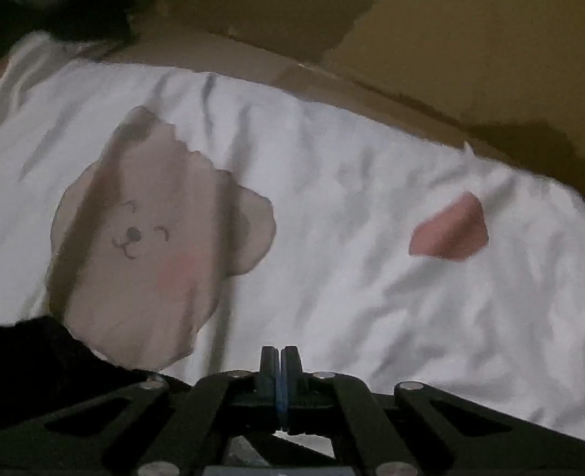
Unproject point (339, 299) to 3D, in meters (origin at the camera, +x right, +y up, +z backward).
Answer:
(0.031, -0.040, -0.266)

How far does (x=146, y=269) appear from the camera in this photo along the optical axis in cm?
27.4

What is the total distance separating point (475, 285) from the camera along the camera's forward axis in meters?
0.27

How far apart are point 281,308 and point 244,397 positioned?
0.17 metres

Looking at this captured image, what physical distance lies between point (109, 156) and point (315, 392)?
1.017ft

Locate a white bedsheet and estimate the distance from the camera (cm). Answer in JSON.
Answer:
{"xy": [339, 195], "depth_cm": 31.7}

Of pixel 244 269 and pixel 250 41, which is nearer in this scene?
pixel 244 269

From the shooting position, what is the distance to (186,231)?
29.2cm

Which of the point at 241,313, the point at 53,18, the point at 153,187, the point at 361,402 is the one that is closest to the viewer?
the point at 361,402

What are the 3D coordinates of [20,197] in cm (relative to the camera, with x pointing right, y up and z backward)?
(-24.5, 4.0, -30.9)

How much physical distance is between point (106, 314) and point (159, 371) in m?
0.06

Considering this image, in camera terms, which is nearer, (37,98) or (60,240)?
(60,240)

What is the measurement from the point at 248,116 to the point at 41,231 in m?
0.21

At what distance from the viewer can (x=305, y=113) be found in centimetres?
37.7

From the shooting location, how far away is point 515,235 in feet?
0.96

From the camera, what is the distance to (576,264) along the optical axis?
0.27 meters

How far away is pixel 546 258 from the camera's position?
0.28 meters

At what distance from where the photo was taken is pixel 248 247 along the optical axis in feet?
0.94
